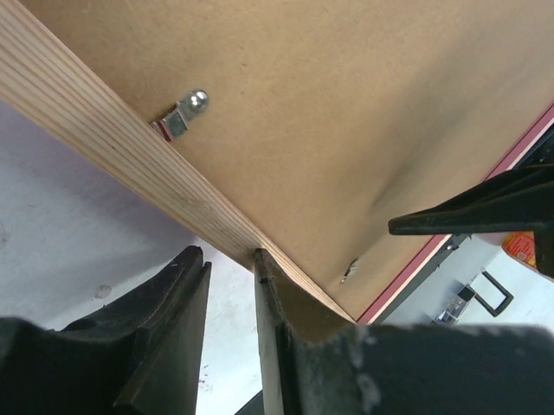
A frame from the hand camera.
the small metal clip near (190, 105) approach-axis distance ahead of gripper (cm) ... 1.2
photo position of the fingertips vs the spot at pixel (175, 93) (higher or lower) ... lower
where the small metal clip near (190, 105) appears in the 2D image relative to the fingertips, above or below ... above
